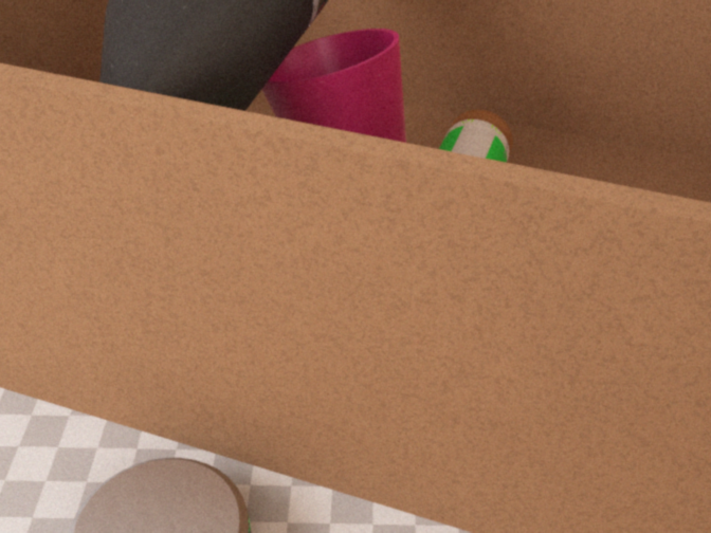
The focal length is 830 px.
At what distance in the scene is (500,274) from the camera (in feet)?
1.02

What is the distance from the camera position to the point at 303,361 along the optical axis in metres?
0.39

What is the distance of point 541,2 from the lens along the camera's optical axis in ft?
2.09

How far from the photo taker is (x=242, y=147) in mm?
314

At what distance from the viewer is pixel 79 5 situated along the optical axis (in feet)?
2.17

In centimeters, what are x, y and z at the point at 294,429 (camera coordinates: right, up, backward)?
(-3.1, -8.3, -42.3)

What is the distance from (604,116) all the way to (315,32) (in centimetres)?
25.6

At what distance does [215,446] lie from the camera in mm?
460

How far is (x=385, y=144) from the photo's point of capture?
0.984ft

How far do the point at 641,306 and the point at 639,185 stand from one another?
377mm

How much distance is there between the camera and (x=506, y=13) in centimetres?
65.3

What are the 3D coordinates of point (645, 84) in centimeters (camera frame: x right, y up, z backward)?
(22.8, 14.3, -64.9)

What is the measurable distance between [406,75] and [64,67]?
0.28 metres

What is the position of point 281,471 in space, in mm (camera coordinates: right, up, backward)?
(-40, -111, -453)

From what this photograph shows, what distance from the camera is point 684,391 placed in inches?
12.41

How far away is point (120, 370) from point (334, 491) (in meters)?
0.13
